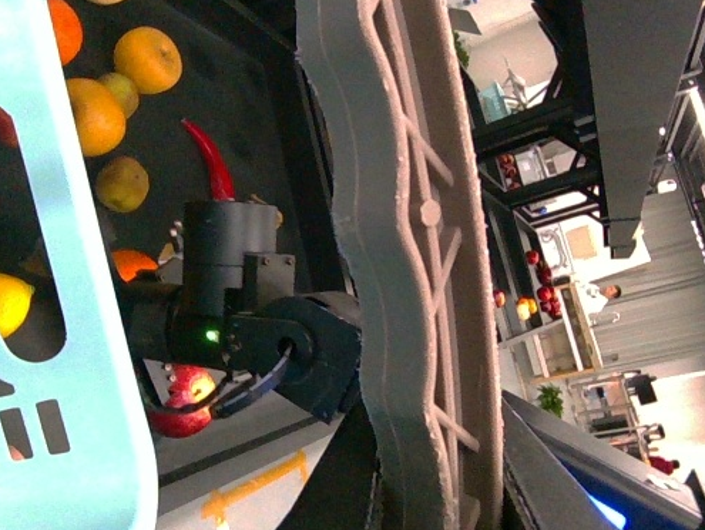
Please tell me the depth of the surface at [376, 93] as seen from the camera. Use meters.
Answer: 0.06 meters
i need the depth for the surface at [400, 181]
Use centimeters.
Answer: 6 centimeters
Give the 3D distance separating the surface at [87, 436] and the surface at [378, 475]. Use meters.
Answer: 0.18 meters
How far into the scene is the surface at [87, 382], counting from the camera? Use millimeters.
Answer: 215 millimeters
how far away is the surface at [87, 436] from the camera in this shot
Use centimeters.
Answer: 22 centimeters
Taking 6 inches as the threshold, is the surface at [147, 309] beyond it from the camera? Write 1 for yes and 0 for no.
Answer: 1
